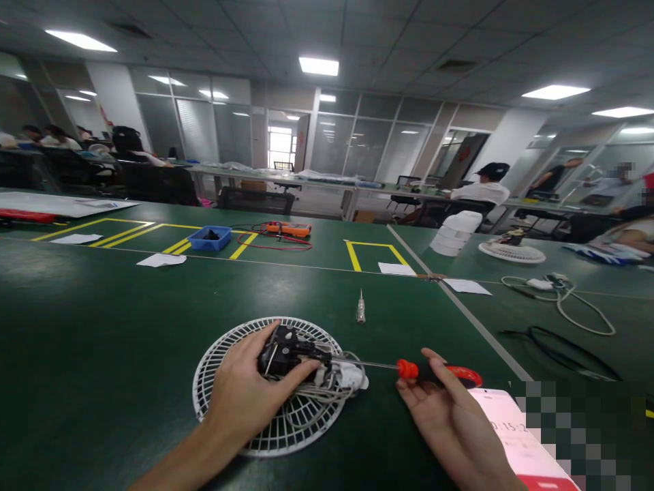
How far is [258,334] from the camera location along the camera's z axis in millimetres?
254

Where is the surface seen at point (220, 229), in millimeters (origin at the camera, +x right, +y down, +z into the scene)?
(-383, -75, 748)

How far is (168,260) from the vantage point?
567 millimetres

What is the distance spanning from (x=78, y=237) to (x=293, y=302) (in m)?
0.746

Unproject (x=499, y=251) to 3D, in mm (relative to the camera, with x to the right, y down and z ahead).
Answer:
(705, 39, 936)

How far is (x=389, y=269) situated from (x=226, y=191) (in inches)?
41.68

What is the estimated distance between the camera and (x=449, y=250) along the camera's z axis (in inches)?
34.37

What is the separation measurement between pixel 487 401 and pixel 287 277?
0.470m

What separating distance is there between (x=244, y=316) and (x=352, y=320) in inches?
8.93

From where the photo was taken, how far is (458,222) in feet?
2.756

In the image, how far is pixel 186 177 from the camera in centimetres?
199.1

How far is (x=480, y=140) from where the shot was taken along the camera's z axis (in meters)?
5.593

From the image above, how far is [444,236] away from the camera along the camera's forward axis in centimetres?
87.0

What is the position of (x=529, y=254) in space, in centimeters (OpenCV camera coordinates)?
(80.0, 5.0, 91.4)

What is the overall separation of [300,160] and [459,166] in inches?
167.51

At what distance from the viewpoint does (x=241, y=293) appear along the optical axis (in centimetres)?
48.5

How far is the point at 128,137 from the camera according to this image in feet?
7.242
